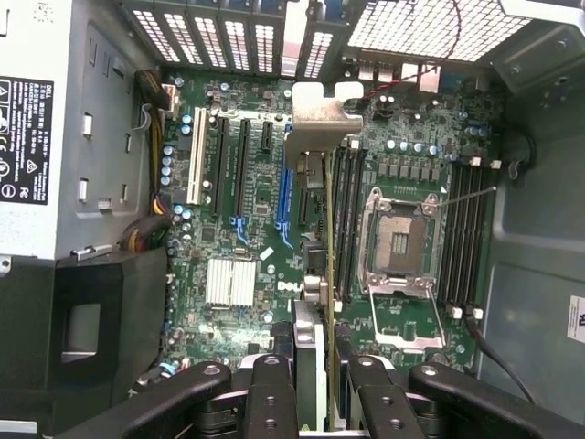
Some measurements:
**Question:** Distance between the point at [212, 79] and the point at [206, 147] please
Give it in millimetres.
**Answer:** approx. 64 millimetres

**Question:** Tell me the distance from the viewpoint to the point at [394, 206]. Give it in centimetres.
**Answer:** approx. 34.4 centimetres

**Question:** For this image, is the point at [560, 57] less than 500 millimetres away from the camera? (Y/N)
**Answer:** Y

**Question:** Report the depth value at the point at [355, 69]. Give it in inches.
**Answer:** approx. 12.9 inches

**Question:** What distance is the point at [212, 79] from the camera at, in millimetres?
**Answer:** approx. 331 millimetres

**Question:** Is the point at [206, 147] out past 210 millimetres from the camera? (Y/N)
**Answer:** Y

